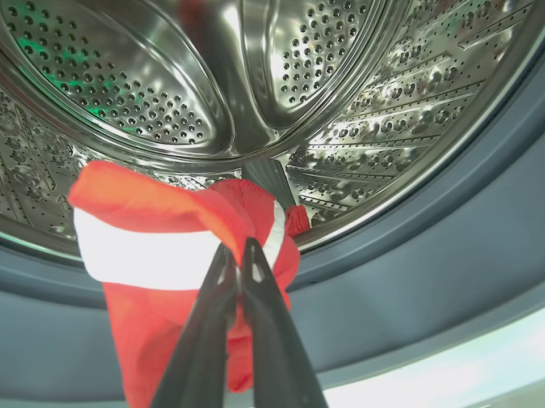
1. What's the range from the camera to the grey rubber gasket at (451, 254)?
5.4 inches
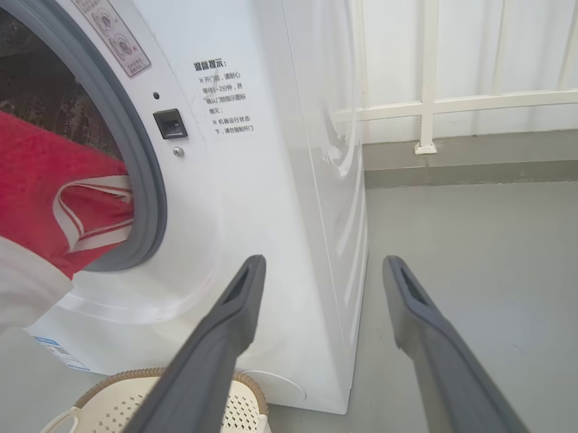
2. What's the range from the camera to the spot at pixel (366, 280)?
25.4 inches
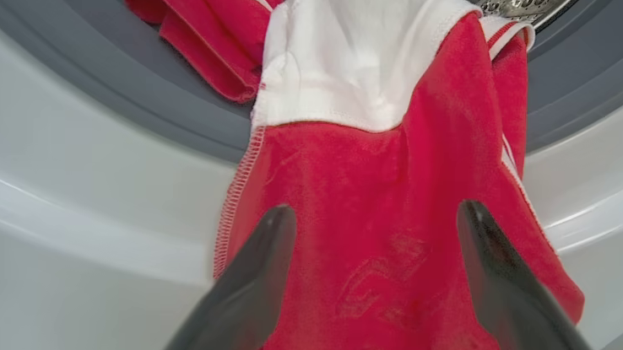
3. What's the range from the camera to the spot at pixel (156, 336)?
12.2 inches
